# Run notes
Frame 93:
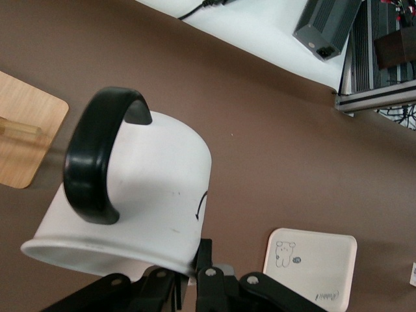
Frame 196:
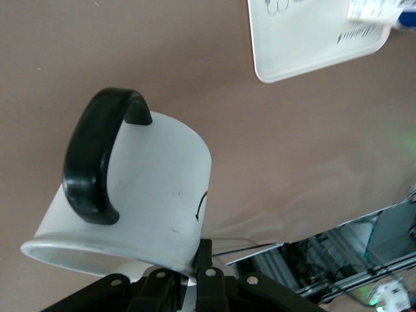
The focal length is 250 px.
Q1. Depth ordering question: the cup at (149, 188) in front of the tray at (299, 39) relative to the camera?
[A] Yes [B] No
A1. [A]

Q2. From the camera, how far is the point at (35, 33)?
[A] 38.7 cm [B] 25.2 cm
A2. [A]

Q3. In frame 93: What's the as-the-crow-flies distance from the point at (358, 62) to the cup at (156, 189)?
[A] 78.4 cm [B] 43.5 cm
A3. [A]

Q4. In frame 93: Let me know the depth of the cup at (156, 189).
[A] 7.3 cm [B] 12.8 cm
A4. [B]

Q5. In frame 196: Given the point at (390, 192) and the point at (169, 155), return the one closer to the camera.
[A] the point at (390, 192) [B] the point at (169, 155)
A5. [B]

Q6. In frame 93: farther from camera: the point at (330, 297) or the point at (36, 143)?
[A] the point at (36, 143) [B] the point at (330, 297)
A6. [B]

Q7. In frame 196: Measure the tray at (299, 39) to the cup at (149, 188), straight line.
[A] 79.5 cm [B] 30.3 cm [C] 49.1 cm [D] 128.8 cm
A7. [C]

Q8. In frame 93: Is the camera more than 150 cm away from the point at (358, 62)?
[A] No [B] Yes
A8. [A]

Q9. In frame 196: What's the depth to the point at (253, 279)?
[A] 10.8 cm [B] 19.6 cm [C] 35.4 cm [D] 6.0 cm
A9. [A]

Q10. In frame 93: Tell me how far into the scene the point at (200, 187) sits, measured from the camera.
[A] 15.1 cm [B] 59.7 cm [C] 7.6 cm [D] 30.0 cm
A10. [A]

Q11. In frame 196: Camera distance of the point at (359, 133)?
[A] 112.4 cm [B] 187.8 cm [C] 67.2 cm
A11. [C]

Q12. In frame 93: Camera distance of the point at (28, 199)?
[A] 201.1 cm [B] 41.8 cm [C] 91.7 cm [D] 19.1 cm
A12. [B]

